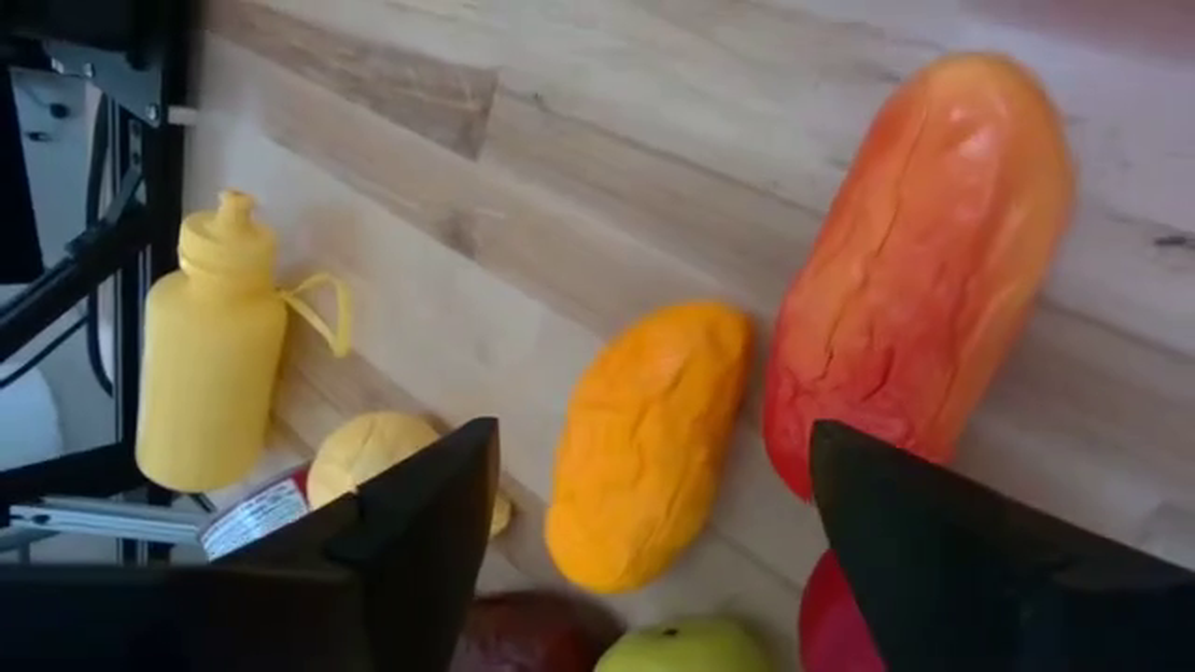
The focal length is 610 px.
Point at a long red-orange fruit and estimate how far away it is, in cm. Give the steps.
Position in the image: (913, 280)
Edge pixels: (818, 235), (1018, 335)
Span in pixels = √((1018 − 818)² + (335 − 235)²) = 224 px
True span ≈ 4.9 cm
Depth = focal length × true span / span in pixels = 610 × 4.9 / 224 = 13.3 cm
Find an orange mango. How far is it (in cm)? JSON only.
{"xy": [652, 448], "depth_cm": 19.0}
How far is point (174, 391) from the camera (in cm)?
35.5
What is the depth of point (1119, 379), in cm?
15.6
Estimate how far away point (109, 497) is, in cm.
49.5
